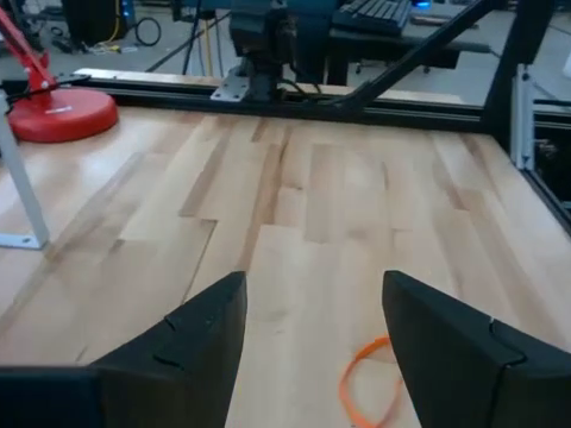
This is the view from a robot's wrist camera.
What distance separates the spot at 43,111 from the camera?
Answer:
0.538 metres or so.
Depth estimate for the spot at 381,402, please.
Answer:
It's roughly 0.242 metres from the lens.
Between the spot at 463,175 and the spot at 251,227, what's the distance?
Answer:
My estimate is 0.288 metres.
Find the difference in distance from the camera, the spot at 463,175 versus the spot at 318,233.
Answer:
I'd say 0.110 metres.
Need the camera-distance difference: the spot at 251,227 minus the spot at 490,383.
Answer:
It's 0.323 metres farther away.
